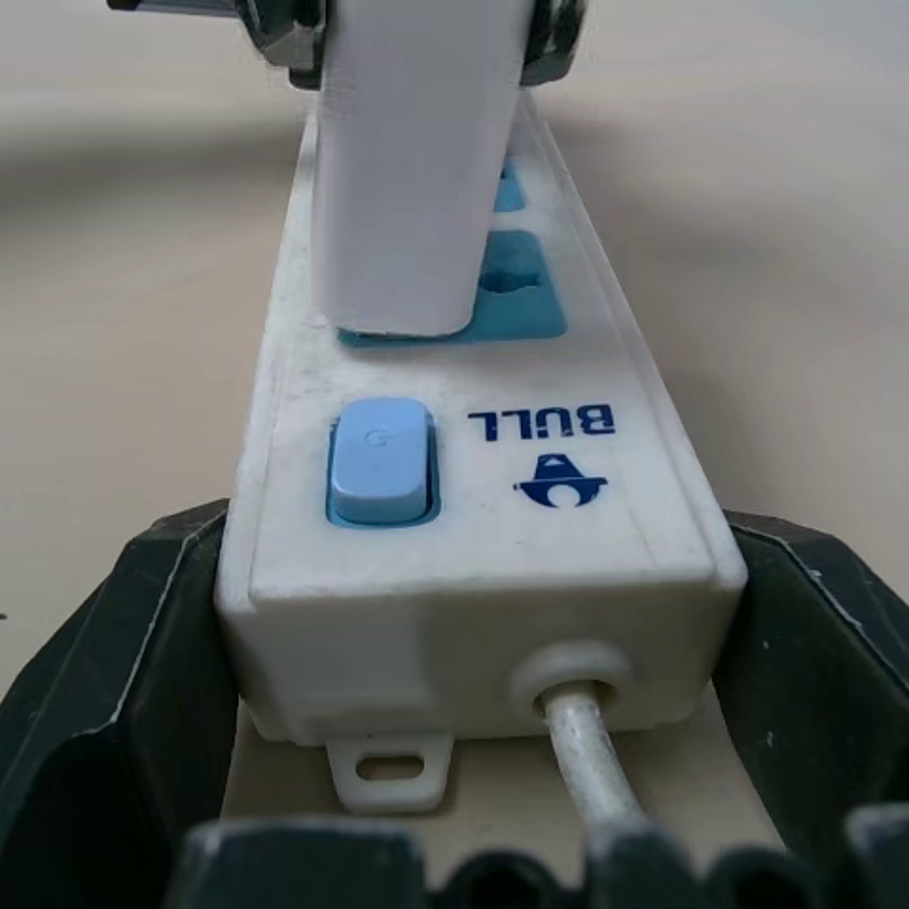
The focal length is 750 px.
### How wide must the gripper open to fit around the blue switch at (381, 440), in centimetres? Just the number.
1.1

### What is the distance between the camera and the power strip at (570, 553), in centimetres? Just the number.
7.6

